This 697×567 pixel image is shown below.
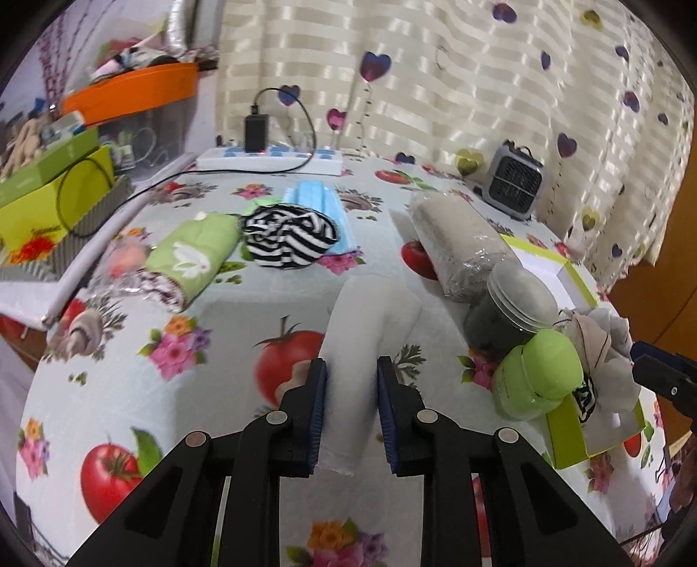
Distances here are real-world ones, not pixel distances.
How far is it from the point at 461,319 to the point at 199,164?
45.6 centimetres

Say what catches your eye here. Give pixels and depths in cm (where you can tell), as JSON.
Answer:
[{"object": "power strip", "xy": [270, 158], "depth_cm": 38.7}, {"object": "green jar", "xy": [540, 374], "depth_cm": 13.1}, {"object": "grey fan heater", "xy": [514, 181], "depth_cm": 41.6}, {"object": "white rolled towel", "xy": [366, 322], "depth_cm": 12.4}, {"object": "clear jar", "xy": [509, 305]}, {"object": "long wrapped beige roll", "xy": [458, 244], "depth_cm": 22.0}]

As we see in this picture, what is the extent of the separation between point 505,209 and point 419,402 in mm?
522

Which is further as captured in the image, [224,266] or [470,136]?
[470,136]

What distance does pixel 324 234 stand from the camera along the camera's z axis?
0.232m

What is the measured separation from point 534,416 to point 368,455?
12.7 cm

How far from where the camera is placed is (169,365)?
15.4 cm

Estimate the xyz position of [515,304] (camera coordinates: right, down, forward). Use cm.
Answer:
(12.0, 0.6, 16.6)

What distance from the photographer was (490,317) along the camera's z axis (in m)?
0.186

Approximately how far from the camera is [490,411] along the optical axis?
0.551 ft

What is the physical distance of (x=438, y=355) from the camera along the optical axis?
7.84 inches

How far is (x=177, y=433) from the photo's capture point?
124 mm

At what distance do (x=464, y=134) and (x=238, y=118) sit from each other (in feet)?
1.626

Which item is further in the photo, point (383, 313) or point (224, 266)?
point (224, 266)

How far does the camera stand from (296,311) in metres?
0.208

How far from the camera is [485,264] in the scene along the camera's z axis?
0.202 m

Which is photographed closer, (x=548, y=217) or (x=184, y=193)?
(x=184, y=193)

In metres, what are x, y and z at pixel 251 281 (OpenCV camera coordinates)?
(-0.083, -0.013, 0.222)
